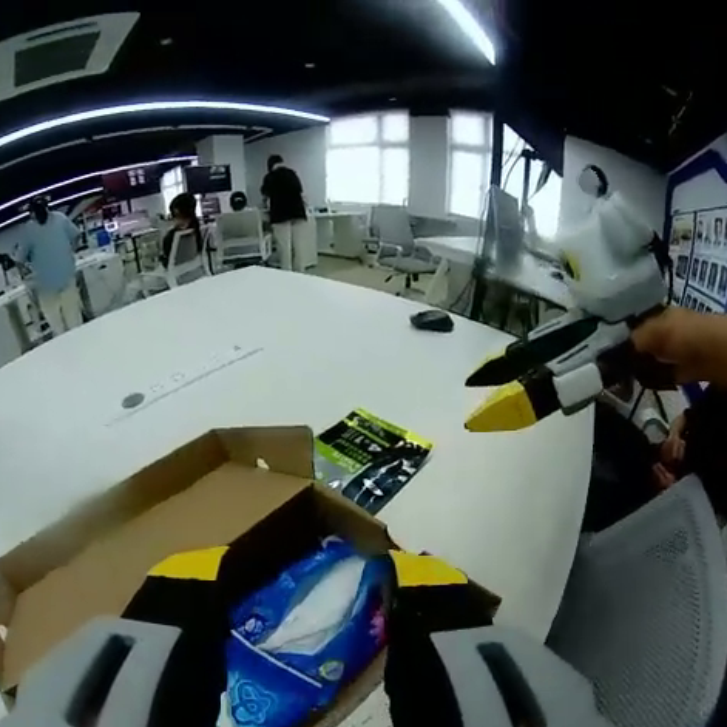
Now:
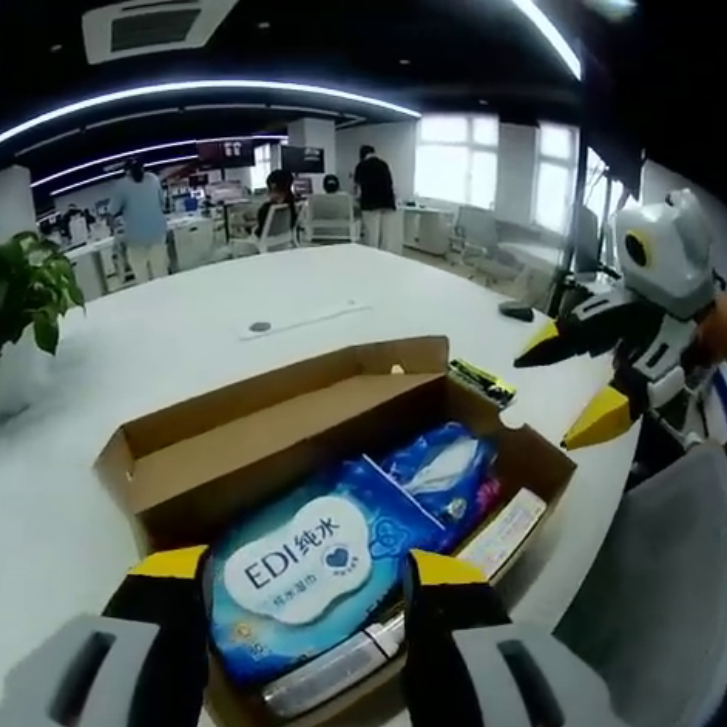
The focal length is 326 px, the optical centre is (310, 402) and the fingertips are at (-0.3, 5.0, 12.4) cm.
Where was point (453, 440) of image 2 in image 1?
[330, 568]
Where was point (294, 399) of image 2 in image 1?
[155, 508]
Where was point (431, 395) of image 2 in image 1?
[298, 507]
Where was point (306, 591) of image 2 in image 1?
out of view
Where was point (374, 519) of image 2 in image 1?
[234, 681]
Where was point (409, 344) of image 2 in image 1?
[271, 434]
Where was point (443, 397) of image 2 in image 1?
[314, 510]
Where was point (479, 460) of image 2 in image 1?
[363, 598]
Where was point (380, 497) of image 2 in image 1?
[236, 659]
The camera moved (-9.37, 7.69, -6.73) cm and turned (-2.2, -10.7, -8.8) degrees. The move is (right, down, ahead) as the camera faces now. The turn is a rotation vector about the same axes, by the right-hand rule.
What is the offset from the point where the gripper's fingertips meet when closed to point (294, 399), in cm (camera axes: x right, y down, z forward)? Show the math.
Match in image 1: (155, 508)
Lens distortion: too large to triangulate
Estimated depth ≈ 38.3 cm
Right of the camera = (x - centre x) · depth / focal length = (294 - 310) · 38.3 / 326 = -1.9 cm
Down from the camera = (y - centre y) · depth / focal length = (399 - 402) · 38.3 / 326 = -0.4 cm
From the fingertips = (right, down, depth) - fingertips = (-1.9, -0.4, 38.3) - (-0.3, 5.0, 12.4) = (-1.6, -5.4, 25.9) cm
Between the fingers? no
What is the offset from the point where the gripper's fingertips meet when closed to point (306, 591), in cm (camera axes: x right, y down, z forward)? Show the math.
Match in image 1: out of view, so can't triangulate
Estimated depth ≈ 18.8 cm
Right of the camera ≈ -0.3 cm
Down from the camera ≈ 12.4 cm
From the fingertips = (right, down, depth) - fingertips = (-0.3, 12.4, 18.8) - (-0.3, 5.0, 12.4) = (0.0, 7.4, 6.4) cm
Between the fingers? no
